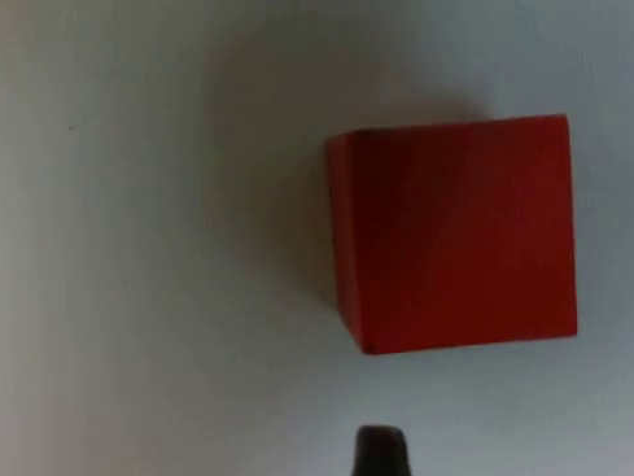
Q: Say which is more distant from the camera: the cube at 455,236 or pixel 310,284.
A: pixel 310,284
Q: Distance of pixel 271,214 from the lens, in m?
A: 0.22m
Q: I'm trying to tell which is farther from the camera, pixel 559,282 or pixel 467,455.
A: pixel 467,455
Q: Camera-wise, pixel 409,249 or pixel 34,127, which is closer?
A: pixel 409,249
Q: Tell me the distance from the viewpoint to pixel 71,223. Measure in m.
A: 0.22m
